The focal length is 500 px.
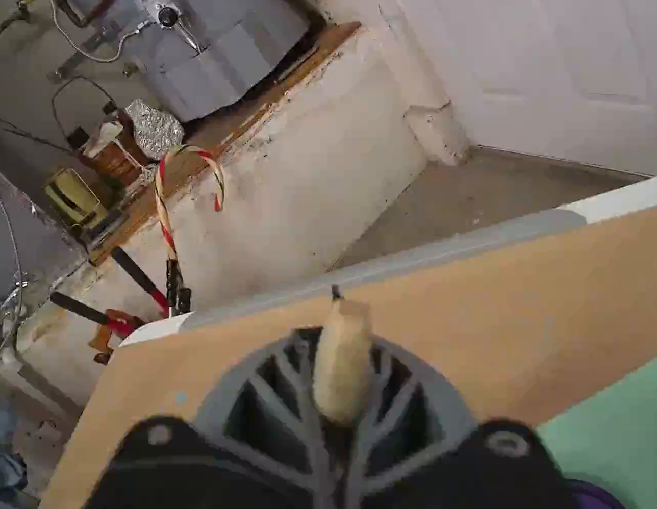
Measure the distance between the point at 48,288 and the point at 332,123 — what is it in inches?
40.64

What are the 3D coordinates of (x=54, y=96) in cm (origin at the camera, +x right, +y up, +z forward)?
(-107.4, 60.5, 181.2)

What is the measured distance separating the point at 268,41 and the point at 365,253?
2.582ft

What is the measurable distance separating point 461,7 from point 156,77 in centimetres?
97.9

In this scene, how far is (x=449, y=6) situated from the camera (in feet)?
4.211

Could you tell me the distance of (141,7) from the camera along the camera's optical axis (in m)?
1.358

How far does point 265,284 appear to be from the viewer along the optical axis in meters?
1.670

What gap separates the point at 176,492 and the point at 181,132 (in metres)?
1.755

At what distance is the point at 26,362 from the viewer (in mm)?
1322

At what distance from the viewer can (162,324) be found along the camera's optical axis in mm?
575

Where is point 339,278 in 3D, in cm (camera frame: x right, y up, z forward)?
(1.0, -2.2, 45.8)

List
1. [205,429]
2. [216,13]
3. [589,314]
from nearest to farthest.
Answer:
[205,429] < [589,314] < [216,13]

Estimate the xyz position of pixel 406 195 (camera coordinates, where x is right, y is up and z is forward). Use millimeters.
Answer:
(294, 219, 1847)

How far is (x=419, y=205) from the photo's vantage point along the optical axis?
69.62 inches

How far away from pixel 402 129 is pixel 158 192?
924 millimetres

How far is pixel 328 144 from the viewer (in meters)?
1.627

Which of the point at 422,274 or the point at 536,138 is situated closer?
the point at 422,274

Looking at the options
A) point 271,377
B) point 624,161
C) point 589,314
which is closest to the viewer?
point 271,377

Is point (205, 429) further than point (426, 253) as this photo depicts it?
No

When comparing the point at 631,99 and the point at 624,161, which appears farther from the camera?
the point at 624,161

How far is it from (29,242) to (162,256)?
410mm

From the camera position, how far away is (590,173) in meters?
1.421

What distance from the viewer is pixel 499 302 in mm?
352
